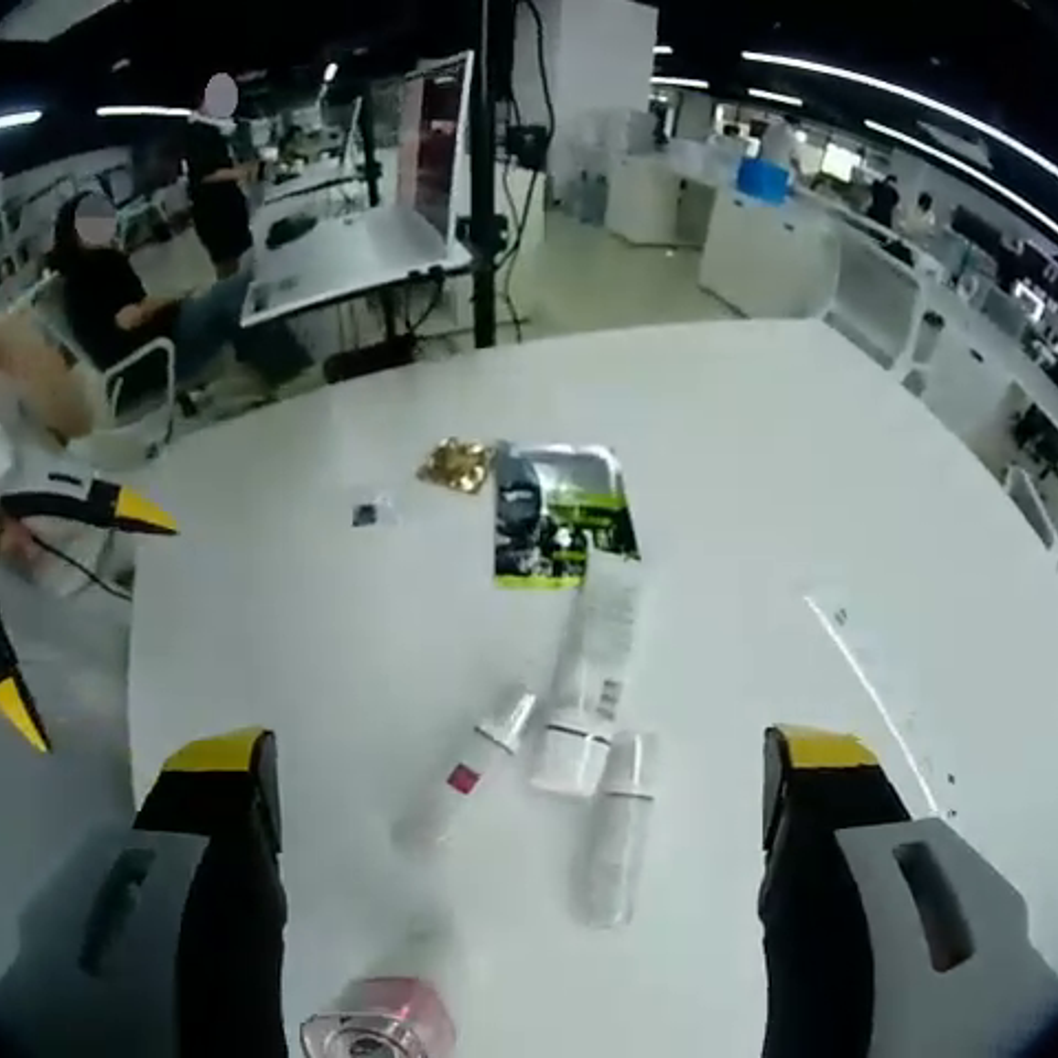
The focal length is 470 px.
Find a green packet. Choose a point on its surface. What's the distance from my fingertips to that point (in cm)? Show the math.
Where the fingertips would meet: pixel (561, 722), depth ≈ 12.8 cm
Green packet: pixel (560, 494), depth ≈ 40.9 cm
Forward = object depth − fingertip depth = 40.9 − 12.8 = 28.1 cm
Right of the fingertips ≈ 2.3 cm
Down from the fingertips ≈ -8.8 cm
Distance = √(forward² + right² + down²) = √(28.1² + 2.3² + (-8.8)²) = 29.5 cm
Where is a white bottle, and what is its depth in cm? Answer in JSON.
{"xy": [492, 743], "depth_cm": 25.2}
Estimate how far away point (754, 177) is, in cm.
183.8
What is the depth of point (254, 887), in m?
0.05
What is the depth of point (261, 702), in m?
0.28
